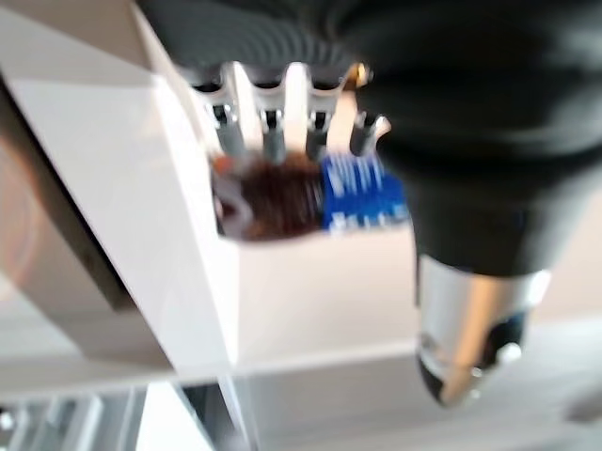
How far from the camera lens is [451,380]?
3.60 inches

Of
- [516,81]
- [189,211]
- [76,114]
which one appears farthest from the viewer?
[189,211]

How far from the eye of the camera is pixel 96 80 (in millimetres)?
112

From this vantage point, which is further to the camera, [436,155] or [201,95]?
[201,95]

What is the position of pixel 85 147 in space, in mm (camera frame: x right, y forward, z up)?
(-95, 128, 40)

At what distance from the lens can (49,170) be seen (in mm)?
146

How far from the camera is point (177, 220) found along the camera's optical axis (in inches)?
6.17

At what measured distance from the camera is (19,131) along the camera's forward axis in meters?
0.127

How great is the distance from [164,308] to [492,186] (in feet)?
0.657

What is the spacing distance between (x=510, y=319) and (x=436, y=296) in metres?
0.018

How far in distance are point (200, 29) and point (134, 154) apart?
84 mm

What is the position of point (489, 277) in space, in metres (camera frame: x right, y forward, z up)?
(0.044, 0.070, -0.009)

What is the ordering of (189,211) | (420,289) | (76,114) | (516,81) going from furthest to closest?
(189,211) > (76,114) > (420,289) > (516,81)

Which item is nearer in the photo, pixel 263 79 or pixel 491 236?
pixel 491 236

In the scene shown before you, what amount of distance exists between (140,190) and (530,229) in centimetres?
15.2

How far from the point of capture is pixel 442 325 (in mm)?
84

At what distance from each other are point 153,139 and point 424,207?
116mm

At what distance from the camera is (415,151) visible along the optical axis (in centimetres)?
6.4

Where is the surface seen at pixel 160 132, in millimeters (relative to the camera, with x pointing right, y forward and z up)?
(-62, 127, 47)

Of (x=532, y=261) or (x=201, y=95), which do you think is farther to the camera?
(x=201, y=95)

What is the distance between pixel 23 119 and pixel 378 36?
152mm

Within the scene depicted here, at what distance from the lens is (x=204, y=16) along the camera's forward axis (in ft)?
0.206

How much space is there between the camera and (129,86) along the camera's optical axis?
0.114m
